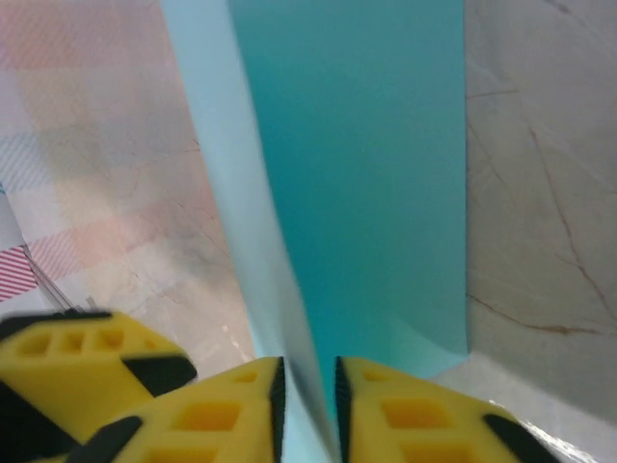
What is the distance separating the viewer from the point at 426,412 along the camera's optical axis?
0.222 feet

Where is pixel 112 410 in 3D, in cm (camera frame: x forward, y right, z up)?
(14.1, -7.2, -6.7)

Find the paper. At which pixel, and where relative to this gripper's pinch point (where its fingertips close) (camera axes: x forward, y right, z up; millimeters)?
(366, 145), offset (-13, 12, 54)

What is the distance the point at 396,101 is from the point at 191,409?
0.071 meters

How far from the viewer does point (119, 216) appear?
9.46 inches

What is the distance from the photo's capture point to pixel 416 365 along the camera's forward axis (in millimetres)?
98

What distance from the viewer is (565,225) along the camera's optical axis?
2.79 inches

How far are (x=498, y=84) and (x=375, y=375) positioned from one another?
0.202ft

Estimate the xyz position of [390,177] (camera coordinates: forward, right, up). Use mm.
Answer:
(82, 19, 12)

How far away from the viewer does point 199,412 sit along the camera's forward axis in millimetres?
69

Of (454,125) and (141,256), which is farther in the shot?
(141,256)

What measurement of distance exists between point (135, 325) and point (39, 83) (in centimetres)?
21.3

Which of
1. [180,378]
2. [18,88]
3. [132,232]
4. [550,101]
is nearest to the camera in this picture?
[550,101]

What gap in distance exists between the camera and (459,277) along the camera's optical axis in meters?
0.089

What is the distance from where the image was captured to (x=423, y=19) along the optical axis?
0.070 m

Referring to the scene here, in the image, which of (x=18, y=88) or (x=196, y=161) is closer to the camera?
(x=196, y=161)

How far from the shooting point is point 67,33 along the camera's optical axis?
19.5cm

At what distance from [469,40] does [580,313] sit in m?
0.057
